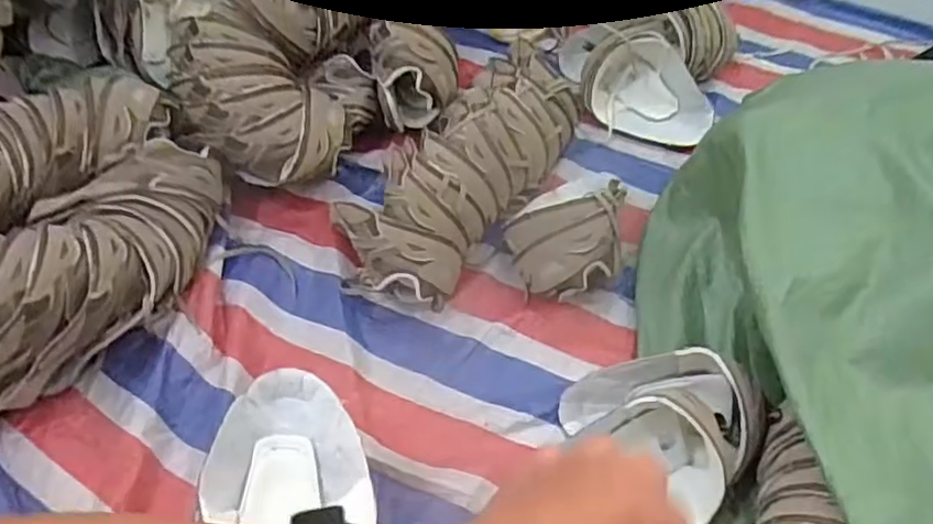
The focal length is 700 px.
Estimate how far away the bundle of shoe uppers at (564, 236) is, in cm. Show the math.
Edges: (564, 183), (564, 298)
Real span ~ 16.3 cm
Apparent span = 298 - 183 = 115 px
Distance = focal length * real span / apparent span = 700 * 16.3 / 115 = 99.2 cm
